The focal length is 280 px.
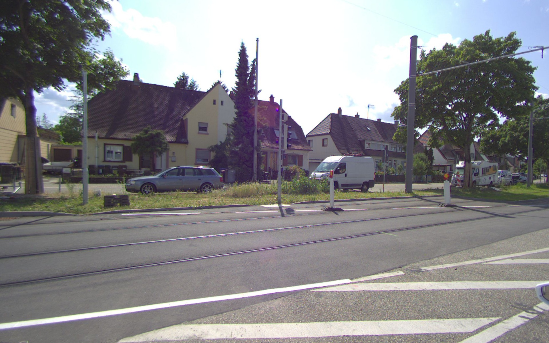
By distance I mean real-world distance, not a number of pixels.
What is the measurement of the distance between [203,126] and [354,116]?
24.6 metres

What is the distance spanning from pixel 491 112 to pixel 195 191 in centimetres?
2781

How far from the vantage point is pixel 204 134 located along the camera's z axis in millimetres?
28411

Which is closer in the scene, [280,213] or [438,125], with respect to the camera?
[280,213]

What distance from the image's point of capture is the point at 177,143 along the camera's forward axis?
27173mm

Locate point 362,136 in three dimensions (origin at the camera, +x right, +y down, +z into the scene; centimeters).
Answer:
(1257, -520, 4104)

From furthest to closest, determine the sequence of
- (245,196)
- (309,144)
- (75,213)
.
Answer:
1. (309,144)
2. (245,196)
3. (75,213)

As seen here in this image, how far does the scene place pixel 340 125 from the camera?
41.5 meters

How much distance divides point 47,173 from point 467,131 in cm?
3528

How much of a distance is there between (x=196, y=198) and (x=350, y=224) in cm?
601

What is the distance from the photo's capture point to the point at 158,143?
2301 centimetres

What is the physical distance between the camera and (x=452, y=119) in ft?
89.8

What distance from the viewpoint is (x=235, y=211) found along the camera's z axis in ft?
30.3

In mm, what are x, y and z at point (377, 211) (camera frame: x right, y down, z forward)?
(3701, 1330, 10335)

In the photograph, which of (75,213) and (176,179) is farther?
(176,179)

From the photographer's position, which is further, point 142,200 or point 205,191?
point 205,191

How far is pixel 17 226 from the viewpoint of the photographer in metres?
6.49

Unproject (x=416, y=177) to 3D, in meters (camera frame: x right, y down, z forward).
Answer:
(18.58, 0.54, 37.38)

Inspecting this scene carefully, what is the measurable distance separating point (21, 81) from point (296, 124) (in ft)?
88.7

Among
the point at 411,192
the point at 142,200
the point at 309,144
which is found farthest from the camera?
the point at 309,144

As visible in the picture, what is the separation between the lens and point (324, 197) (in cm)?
1352

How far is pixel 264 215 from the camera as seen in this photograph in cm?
868

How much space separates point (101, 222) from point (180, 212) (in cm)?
225
